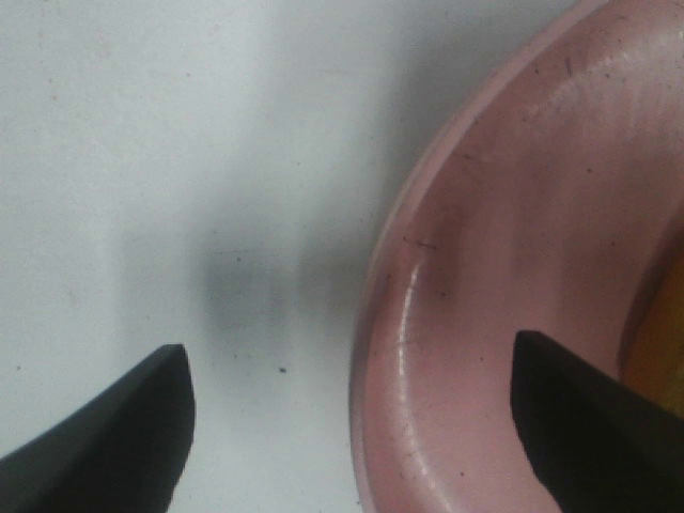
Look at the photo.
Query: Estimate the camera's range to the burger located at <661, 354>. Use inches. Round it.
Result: It's roughly 6 in from the lens.
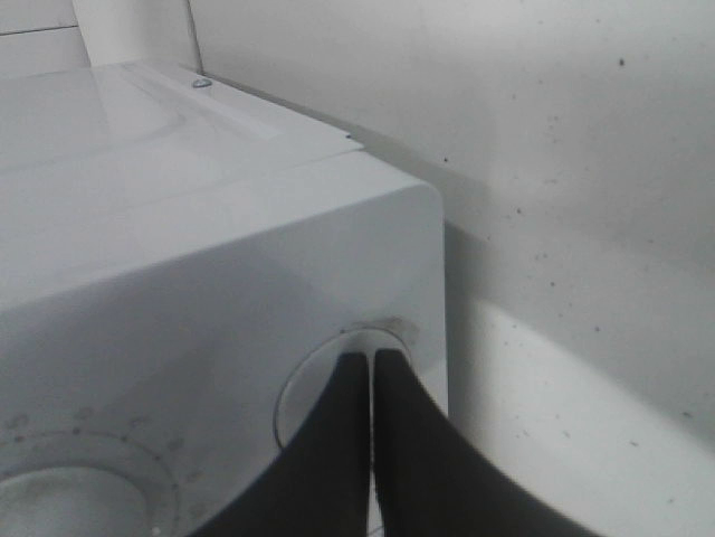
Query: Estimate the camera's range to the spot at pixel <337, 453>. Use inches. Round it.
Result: It's roughly 3 in from the lens.
